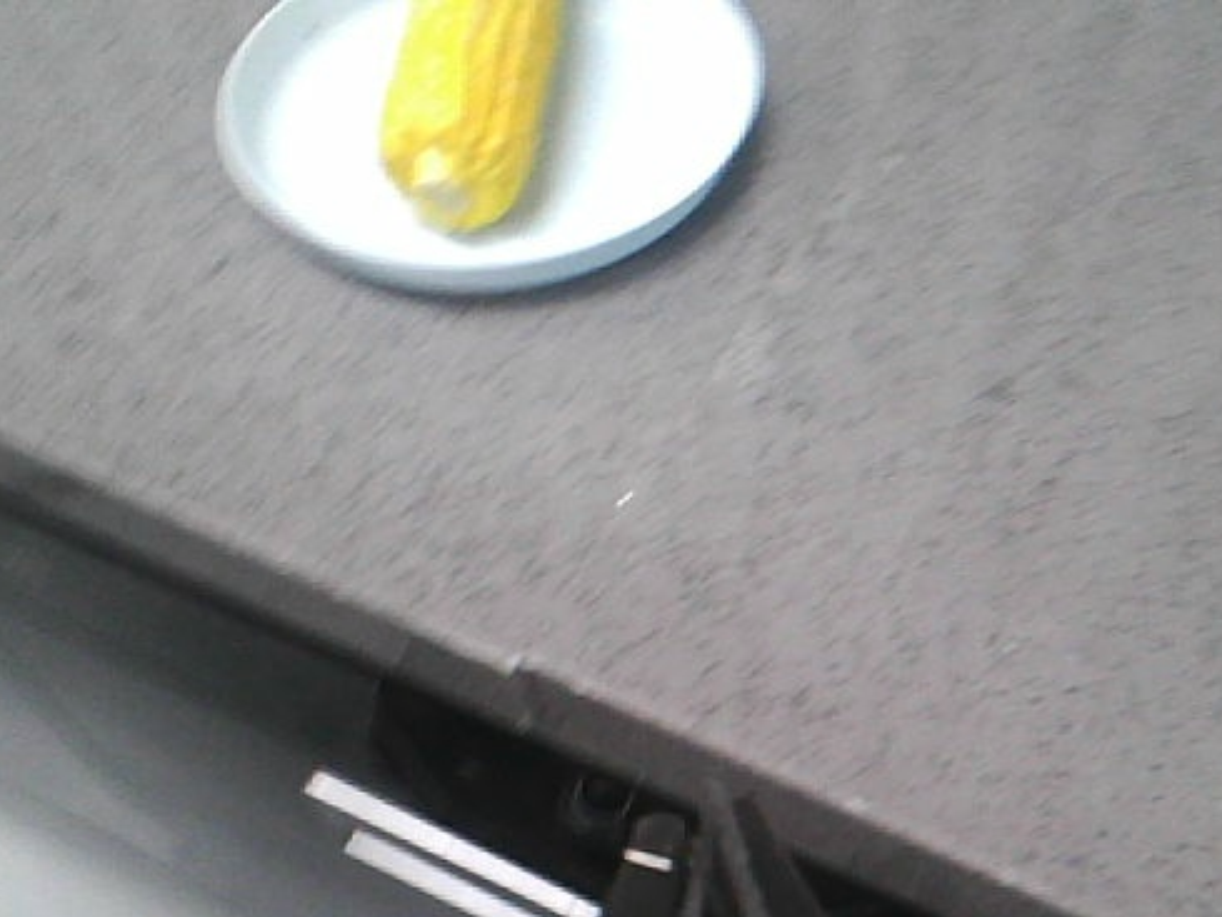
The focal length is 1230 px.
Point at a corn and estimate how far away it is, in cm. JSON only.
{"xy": [468, 93], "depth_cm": 38.4}
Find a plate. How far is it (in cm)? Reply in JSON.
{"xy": [655, 76], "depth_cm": 45.7}
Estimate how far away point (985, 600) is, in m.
0.34
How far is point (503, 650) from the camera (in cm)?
33.0
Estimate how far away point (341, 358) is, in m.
0.39
